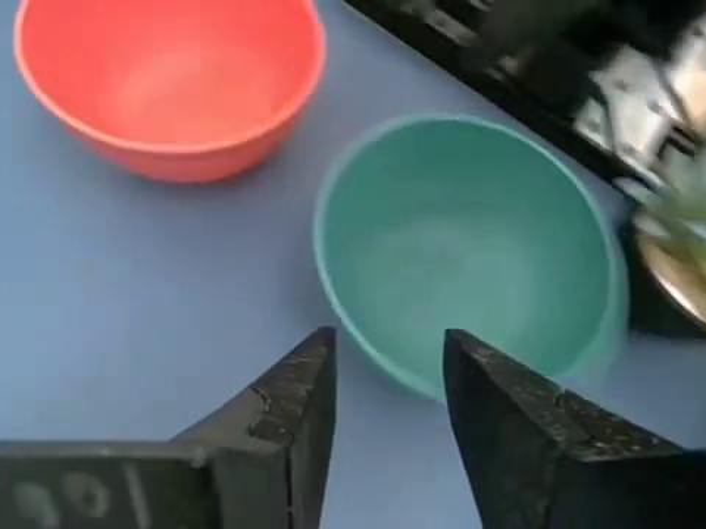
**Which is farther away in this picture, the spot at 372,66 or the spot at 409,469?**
the spot at 372,66

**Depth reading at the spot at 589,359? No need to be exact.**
~23 centimeters

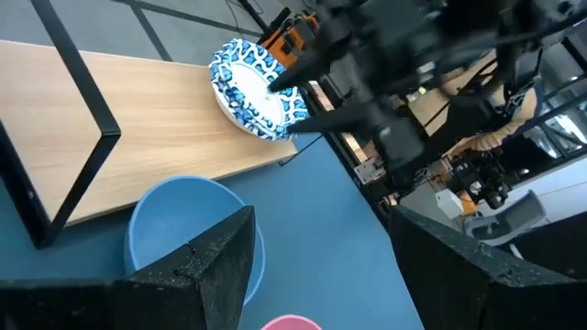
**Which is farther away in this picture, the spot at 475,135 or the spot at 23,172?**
the spot at 475,135

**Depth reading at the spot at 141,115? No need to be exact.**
~36 centimeters

